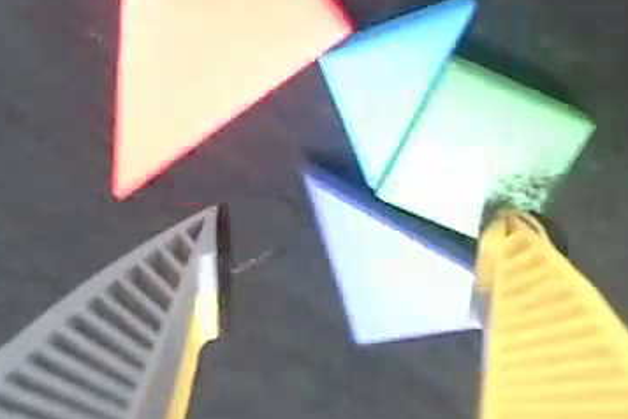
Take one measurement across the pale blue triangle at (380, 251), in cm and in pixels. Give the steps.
Actual span ≈ 2.6 cm
Endpoints: (330, 266), (438, 234)
Span in the image = √((438 − 330)² + (266 − 234)²) = 113 px
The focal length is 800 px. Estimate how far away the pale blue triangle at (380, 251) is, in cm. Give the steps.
Distance from the camera = focal length × actual span ÷ span in the image = 800 × 2.6 ÷ 113 = 18.4 cm
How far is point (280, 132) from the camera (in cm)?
18.4
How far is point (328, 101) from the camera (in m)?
0.182
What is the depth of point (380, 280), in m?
0.185
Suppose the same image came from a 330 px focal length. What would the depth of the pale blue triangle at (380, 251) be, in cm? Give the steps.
Distance from the camera = focal length × actual span ÷ span in the image = 330 × 2.6 ÷ 113 = 7.6 cm
